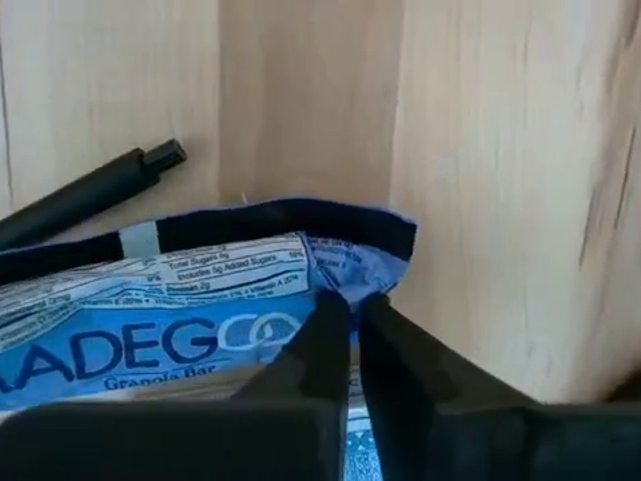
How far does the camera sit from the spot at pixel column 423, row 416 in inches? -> 2.4
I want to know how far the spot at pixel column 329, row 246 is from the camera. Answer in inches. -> 4.1
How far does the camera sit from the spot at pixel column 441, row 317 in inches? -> 4.8
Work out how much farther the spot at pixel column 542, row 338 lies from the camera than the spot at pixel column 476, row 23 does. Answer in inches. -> 0.8
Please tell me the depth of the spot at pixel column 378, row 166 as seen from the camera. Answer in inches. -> 4.4
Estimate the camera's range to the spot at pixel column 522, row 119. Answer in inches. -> 4.3
